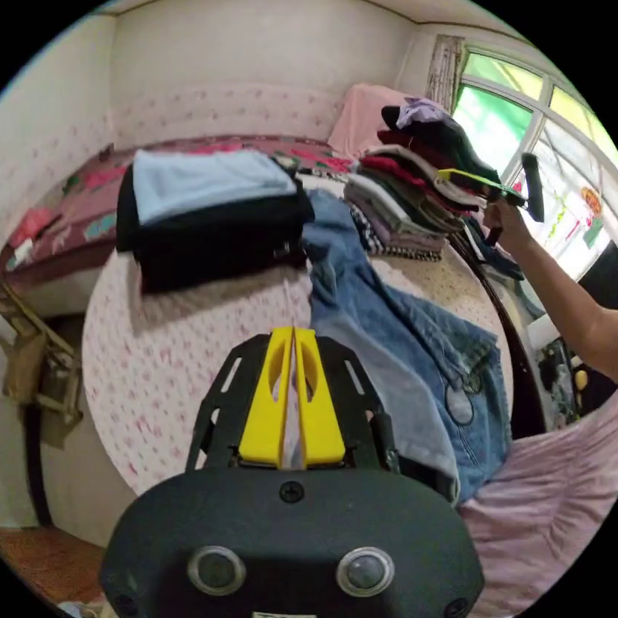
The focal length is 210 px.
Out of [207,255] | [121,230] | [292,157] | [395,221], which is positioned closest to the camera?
[121,230]

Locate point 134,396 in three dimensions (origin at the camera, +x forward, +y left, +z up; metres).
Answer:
(0.252, 0.294, -0.141)

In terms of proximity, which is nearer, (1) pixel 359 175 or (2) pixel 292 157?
(1) pixel 359 175

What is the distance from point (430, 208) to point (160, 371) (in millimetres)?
748

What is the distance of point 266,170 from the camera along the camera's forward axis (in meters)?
0.381

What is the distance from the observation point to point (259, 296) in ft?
1.405

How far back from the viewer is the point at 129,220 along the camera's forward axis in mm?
246

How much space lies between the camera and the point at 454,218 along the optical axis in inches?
22.51

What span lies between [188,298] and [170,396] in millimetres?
200

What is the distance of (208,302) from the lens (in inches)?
15.36

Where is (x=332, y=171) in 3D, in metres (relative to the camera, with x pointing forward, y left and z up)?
(1.321, -0.181, 0.982)

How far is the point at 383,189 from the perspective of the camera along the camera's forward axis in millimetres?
560

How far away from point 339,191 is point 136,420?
1.038m

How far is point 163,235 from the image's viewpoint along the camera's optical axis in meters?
0.278

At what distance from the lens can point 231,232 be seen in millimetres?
349

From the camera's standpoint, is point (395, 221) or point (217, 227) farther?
point (395, 221)

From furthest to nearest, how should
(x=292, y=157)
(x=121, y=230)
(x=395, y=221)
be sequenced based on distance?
1. (x=292, y=157)
2. (x=395, y=221)
3. (x=121, y=230)

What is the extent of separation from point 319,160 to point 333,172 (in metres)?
0.273

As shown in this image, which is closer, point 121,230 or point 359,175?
point 121,230

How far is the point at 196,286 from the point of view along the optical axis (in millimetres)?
403

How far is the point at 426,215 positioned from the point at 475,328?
0.362 m

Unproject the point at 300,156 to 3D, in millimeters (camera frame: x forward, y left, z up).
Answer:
(1449, 49, 1242)

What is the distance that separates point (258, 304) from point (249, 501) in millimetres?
393
